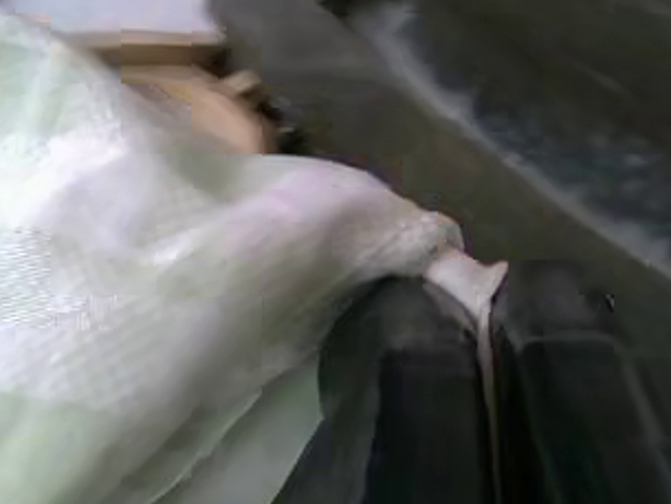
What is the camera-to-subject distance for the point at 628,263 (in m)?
0.34

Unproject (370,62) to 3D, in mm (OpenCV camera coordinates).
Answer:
(16, -82, 386)

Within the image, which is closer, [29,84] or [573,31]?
[29,84]

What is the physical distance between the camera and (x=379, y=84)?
384 millimetres

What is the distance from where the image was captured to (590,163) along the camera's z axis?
1.138ft

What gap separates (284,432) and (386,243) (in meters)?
0.02

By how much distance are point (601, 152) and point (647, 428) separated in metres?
0.30

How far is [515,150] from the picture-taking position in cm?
36.1

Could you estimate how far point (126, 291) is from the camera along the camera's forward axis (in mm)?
77

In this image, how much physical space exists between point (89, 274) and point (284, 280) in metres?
0.02

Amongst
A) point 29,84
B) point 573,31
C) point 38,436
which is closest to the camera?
point 38,436

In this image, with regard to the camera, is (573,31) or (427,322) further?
(573,31)

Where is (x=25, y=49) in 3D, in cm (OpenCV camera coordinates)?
(-3.2, -2.1, 9.6)

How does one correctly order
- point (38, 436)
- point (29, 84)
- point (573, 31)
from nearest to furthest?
1. point (38, 436)
2. point (29, 84)
3. point (573, 31)

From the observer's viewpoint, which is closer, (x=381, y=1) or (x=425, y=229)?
(x=425, y=229)

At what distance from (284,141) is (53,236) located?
0.33 m

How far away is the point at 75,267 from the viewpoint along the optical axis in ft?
0.26

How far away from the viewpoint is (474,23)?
36.5 centimetres

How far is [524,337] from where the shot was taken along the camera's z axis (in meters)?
0.07

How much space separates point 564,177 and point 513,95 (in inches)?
1.57

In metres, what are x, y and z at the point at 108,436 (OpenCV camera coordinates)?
(-0.018, 0.014, 0.071)

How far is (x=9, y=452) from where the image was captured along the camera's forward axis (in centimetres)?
7.0

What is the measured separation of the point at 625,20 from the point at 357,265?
0.28 m
